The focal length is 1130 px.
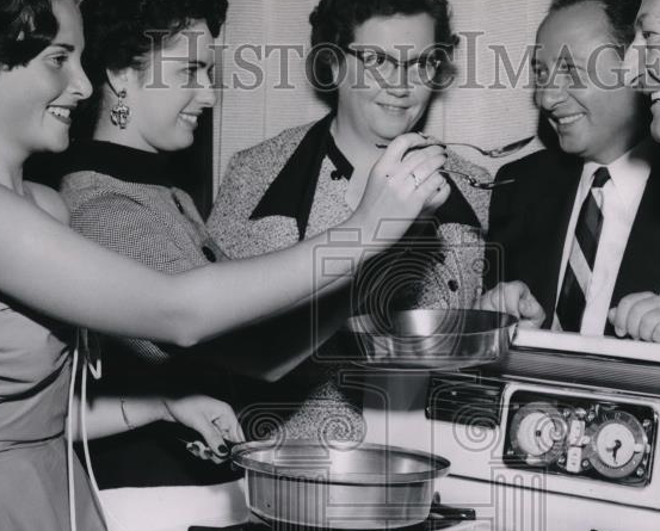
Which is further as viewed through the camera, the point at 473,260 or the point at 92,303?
the point at 473,260

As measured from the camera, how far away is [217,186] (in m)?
1.95

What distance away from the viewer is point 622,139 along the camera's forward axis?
70.3 inches

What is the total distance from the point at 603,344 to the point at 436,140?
1.42 ft

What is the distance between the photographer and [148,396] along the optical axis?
187 centimetres

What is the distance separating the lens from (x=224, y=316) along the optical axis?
1.61 m

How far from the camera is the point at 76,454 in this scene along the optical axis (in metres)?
1.78

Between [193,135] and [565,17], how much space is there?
25.0 inches

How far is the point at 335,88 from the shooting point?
6.20 ft

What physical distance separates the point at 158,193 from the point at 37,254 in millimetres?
342

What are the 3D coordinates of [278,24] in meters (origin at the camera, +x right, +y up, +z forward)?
(-0.08, 0.39, 1.88)

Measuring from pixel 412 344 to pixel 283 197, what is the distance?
0.33m

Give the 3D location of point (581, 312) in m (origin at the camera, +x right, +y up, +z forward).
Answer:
(0.41, -0.08, 1.82)

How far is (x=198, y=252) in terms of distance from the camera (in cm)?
184

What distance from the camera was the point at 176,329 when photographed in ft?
5.27

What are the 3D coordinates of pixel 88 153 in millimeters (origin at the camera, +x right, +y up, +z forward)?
(-373, 173, 1797)

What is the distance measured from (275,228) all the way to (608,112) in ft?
1.90

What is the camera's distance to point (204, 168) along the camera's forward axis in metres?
1.93

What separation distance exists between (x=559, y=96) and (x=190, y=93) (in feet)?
1.96
